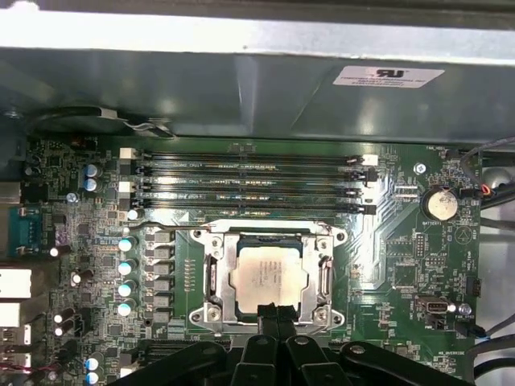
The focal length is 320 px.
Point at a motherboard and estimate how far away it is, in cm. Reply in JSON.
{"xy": [169, 236], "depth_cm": 20.6}
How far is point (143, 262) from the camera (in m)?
0.212
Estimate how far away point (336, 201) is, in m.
0.212
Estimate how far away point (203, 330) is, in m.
0.213
